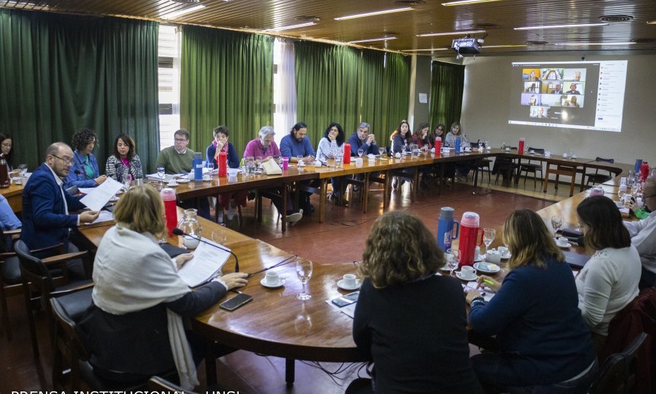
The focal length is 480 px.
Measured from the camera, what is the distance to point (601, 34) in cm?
655

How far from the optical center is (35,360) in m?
2.78

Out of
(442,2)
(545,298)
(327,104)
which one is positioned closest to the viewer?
(545,298)

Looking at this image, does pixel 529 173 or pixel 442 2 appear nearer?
pixel 442 2

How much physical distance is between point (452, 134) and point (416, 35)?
8.79 feet

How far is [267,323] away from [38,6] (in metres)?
5.06

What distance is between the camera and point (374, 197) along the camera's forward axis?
7.68 m

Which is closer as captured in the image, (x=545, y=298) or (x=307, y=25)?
(x=545, y=298)

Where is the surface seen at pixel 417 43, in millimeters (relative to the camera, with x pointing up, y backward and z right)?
(2675, -8367, 1564)

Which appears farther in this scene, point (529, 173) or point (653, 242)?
point (529, 173)

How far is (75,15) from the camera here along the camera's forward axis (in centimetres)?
564

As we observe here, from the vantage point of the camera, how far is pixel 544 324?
1.79 meters

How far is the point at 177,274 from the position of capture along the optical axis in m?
1.92

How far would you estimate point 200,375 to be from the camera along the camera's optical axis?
2.69 meters

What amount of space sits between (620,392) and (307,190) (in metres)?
4.53

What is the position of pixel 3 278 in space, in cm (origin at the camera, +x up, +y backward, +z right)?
(-51, -298, -202)

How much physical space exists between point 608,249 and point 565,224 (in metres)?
1.35

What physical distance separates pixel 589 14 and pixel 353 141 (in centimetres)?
350

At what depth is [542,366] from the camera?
179cm

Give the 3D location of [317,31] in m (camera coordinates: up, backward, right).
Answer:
(2.49, -7.22, -0.15)

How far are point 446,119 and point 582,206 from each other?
30.9 ft

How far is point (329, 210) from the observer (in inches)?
265

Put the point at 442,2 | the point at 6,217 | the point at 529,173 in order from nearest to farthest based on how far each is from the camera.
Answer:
1. the point at 6,217
2. the point at 442,2
3. the point at 529,173
